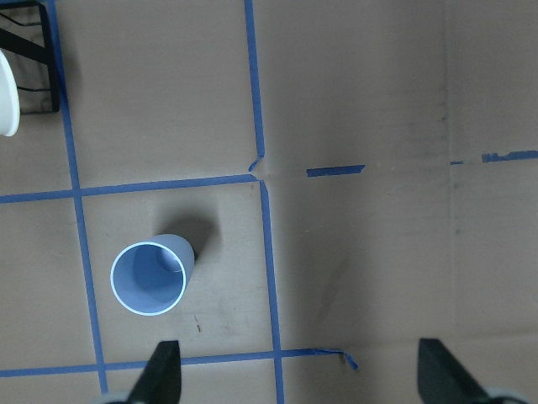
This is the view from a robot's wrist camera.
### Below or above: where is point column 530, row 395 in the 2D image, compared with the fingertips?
below

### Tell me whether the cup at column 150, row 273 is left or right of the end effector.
left

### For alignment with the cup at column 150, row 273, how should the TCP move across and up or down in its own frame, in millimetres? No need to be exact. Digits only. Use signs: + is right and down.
[-164, 64]

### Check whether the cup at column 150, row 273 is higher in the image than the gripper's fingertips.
yes

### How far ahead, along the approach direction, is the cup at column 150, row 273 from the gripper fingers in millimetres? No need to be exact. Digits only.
321

